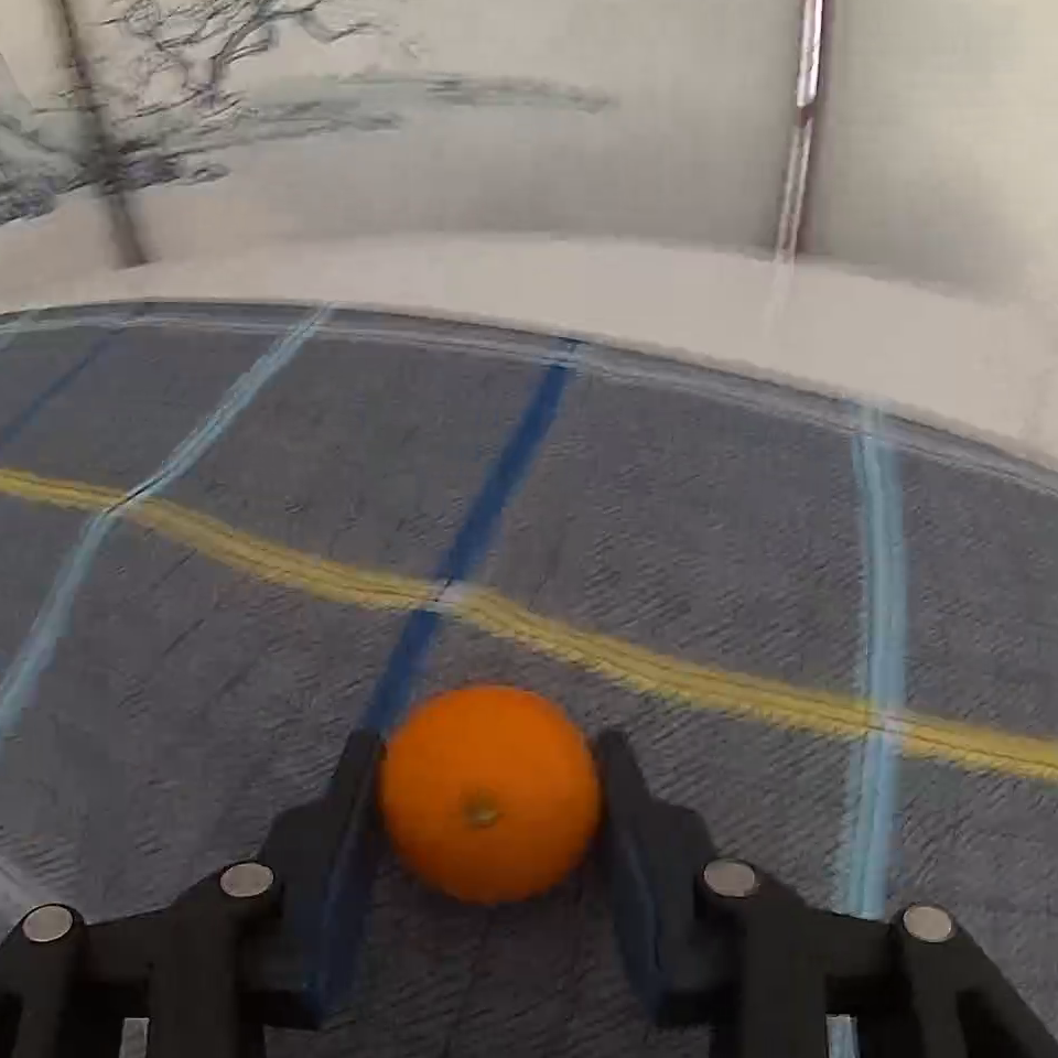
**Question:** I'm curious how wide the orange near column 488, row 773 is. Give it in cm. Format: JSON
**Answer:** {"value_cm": 3.2}

